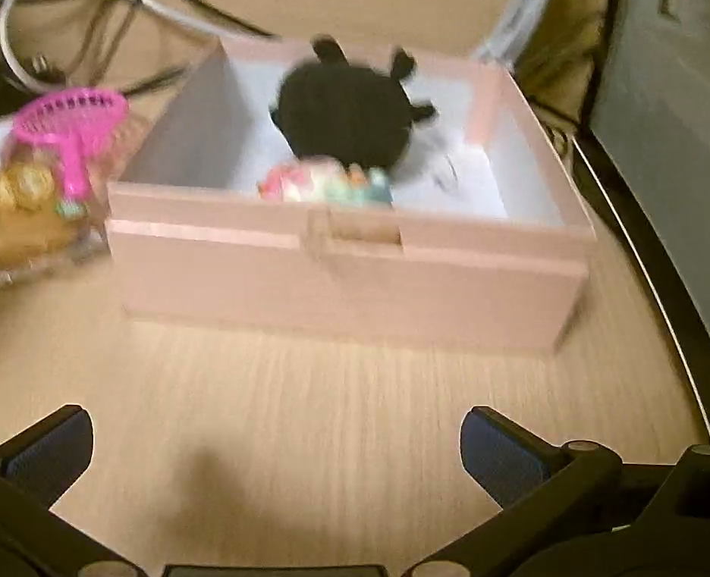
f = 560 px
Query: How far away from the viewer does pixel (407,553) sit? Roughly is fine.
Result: Maybe 181 millimeters.
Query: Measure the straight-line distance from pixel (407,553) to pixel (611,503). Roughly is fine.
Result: It's about 115 millimeters.
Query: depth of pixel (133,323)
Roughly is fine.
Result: 242 millimeters from the camera.
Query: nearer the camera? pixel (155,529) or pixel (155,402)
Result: Pixel (155,529).
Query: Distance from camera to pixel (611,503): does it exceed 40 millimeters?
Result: Yes.
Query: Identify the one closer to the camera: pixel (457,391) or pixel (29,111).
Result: I'd say pixel (457,391).
